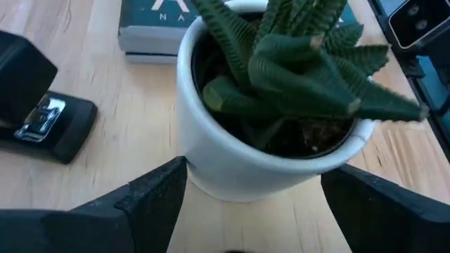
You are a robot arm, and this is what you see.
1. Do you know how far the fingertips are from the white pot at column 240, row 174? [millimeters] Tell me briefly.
Close to 33 mm.
